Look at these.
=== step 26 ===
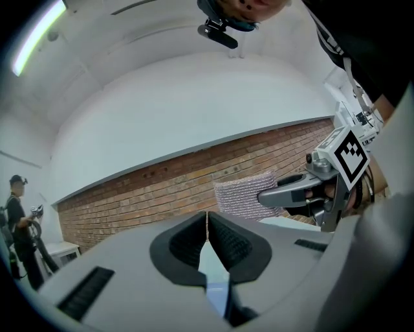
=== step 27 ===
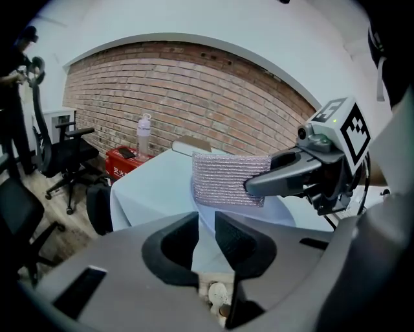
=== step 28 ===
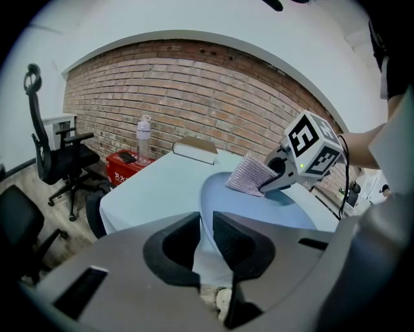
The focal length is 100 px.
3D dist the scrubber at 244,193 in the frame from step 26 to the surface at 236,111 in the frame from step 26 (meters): 0.825
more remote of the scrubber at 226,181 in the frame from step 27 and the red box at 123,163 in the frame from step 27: red box
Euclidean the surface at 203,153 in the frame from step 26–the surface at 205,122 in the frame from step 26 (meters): 0.252
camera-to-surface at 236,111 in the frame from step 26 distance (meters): 0.773
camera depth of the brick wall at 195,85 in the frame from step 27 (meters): 0.565
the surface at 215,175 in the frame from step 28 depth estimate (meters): 0.213
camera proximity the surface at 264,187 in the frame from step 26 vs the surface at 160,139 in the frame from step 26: surface at 264,187 in the frame from step 26
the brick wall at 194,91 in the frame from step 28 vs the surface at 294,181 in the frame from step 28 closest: surface at 294,181 in the frame from step 28
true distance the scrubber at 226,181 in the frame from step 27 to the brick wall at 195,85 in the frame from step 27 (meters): 0.721
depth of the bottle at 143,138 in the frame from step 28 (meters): 0.518
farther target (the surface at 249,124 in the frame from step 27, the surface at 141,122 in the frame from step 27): surface at 249,124 in the frame from step 27
